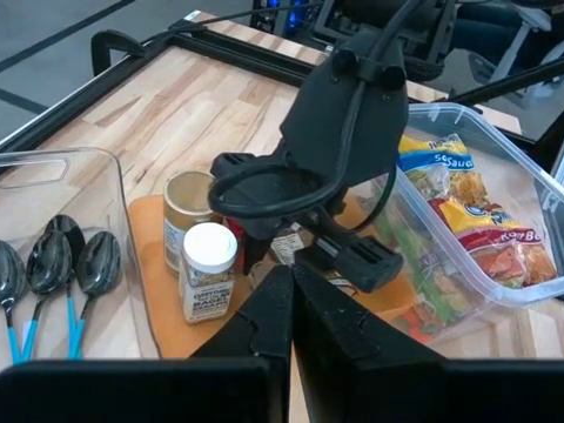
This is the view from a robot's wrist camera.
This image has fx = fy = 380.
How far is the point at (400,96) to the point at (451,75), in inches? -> 100.5 inches
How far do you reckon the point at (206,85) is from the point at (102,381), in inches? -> 28.1 inches
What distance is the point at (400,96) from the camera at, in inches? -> 8.4 inches
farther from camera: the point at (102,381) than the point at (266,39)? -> No
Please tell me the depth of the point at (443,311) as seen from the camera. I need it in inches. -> 14.7 inches
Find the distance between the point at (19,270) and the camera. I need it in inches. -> 14.1 inches
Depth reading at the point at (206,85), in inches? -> 27.2 inches
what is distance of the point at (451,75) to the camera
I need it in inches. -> 95.7 inches
